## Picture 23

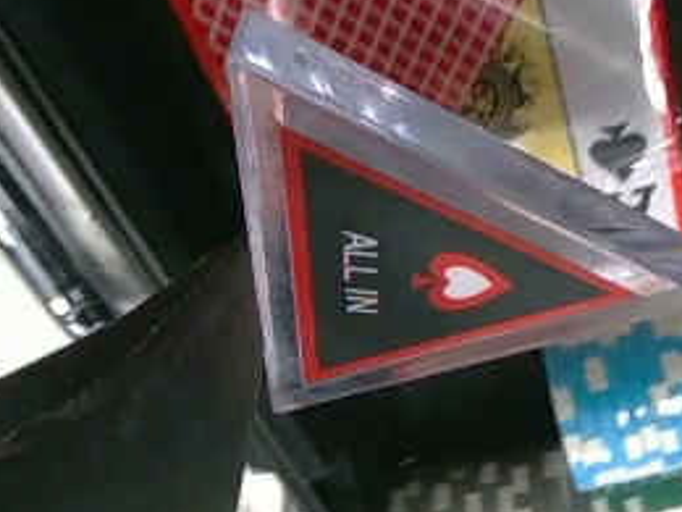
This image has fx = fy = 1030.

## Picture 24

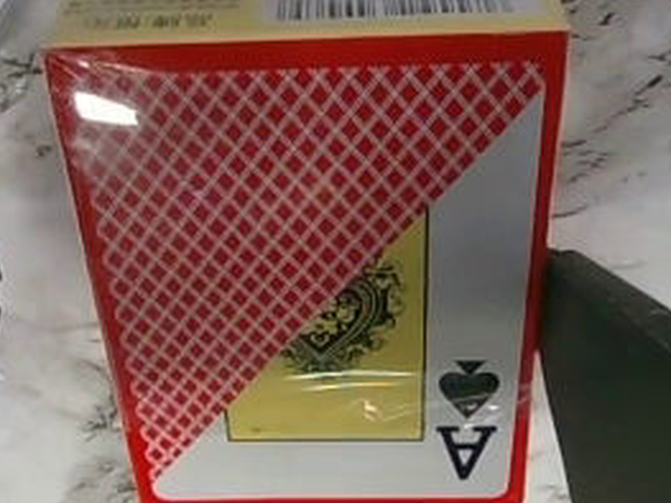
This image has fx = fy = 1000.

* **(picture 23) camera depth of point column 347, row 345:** 152 mm
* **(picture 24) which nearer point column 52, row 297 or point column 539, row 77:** point column 539, row 77
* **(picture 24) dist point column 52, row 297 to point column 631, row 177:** 99 mm
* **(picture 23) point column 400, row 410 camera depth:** 217 mm
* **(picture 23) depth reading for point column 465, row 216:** 129 mm
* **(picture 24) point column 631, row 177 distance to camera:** 157 mm
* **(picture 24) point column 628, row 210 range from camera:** 161 mm
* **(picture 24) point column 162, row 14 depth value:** 126 mm
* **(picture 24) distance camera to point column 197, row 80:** 122 mm
